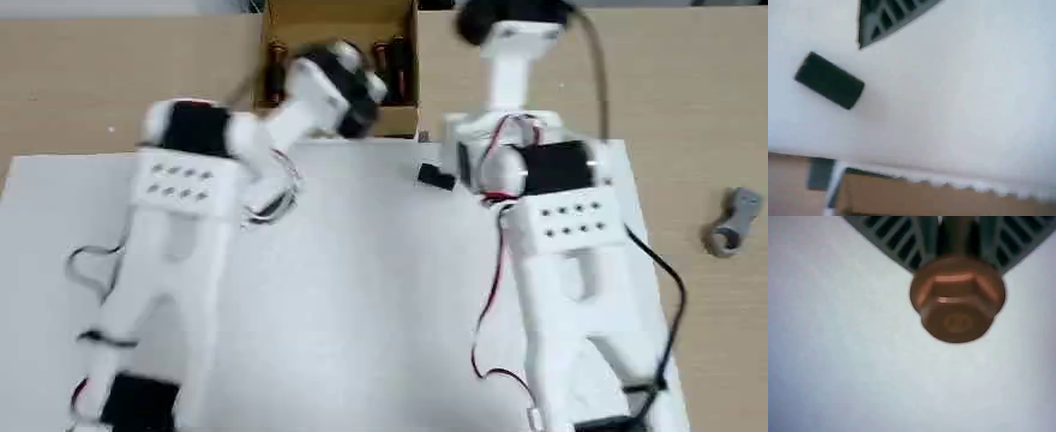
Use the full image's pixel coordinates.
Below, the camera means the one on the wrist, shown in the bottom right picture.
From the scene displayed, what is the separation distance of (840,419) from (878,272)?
218 millimetres

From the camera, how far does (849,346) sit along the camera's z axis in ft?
0.845

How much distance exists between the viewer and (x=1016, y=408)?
0.256 meters

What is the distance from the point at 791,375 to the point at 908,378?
6.44 inches

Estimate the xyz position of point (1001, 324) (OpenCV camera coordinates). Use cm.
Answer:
(10.0, 0.1, 22.7)

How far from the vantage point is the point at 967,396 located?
259 millimetres

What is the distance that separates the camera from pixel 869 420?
0.949 feet

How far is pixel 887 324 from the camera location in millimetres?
242

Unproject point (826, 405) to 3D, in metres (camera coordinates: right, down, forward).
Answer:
(-0.122, 0.116, 0.291)

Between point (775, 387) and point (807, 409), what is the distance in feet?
0.182

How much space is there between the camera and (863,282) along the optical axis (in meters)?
0.230

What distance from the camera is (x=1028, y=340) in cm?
22.9

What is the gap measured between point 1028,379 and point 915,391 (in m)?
0.137

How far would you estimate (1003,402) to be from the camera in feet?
0.839

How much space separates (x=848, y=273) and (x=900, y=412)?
19.3cm

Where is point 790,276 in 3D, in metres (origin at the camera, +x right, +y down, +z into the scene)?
(-0.142, -0.055, 0.238)

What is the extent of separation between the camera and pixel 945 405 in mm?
267

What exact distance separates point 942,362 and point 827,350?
0.147 meters
